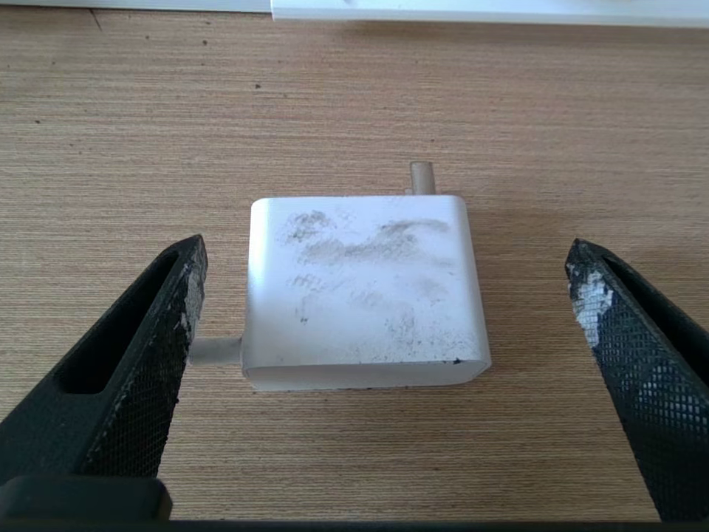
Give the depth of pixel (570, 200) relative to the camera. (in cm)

About 18.1 cm

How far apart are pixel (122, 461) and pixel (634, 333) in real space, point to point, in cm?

About 8.8 cm

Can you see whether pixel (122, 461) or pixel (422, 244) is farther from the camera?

Pixel (422, 244)

